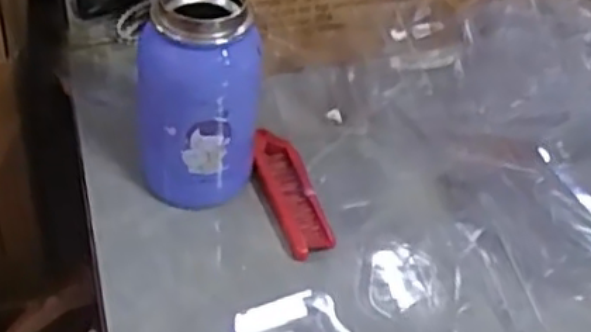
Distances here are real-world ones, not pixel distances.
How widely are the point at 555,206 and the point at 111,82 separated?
34.0cm

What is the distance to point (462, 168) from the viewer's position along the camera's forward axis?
0.584 meters

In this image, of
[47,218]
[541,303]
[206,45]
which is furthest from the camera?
[47,218]

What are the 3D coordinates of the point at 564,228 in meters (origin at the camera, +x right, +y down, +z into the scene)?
(0.168, 0.039, 0.524)

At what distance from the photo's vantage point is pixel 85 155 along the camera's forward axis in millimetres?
571

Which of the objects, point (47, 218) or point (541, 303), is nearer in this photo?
point (541, 303)

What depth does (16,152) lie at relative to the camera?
28.23 inches

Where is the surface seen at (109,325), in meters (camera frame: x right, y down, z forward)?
(-0.109, 0.093, 0.473)

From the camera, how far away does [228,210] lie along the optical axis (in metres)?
0.545

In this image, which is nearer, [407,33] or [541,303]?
[541,303]

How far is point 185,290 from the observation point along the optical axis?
49.6 cm

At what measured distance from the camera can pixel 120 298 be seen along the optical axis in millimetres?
485

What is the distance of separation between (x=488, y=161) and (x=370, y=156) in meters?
0.082

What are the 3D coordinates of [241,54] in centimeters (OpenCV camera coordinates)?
(-3.1, -6.5, 47.3)

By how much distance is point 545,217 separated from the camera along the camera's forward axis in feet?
1.723

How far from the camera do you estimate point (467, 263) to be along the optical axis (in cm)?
51.6

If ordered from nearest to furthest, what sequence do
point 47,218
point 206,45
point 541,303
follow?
point 206,45 → point 541,303 → point 47,218

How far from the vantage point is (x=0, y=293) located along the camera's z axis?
829 mm

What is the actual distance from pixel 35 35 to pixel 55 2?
0.304 feet

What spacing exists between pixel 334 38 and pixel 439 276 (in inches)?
8.36

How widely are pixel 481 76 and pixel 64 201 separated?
39.6 centimetres
